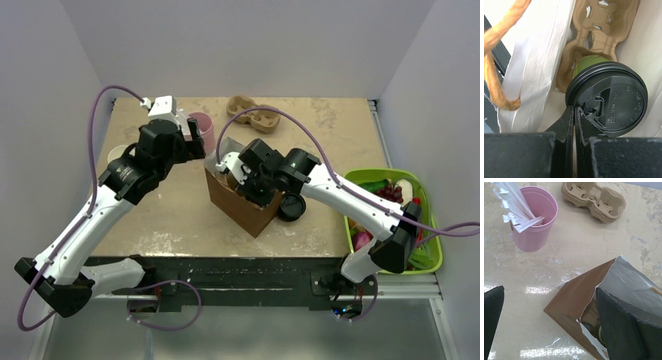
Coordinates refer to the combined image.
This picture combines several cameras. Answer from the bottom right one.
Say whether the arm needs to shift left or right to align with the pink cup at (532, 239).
Left
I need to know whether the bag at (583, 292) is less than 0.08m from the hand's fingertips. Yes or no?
No
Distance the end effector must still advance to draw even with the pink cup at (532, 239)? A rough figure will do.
0.23m
